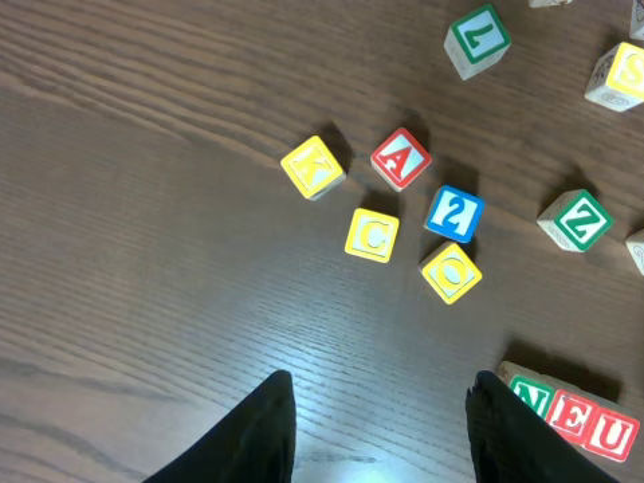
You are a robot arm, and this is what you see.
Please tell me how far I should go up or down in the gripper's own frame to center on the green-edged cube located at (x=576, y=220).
For the arm to point straight at the green-edged cube located at (x=576, y=220), its up/down shift in the gripper's own frame is 3.8 centimetres down.
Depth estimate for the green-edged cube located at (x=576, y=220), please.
Depth: 27.9 centimetres.
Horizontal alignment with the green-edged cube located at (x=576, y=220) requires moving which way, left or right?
Right, that's it.
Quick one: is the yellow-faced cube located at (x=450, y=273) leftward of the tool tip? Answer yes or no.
No.
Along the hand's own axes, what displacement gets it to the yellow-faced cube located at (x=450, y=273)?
Move 4.7 centimetres to the right, 7.0 centimetres down and 17.3 centimetres forward.
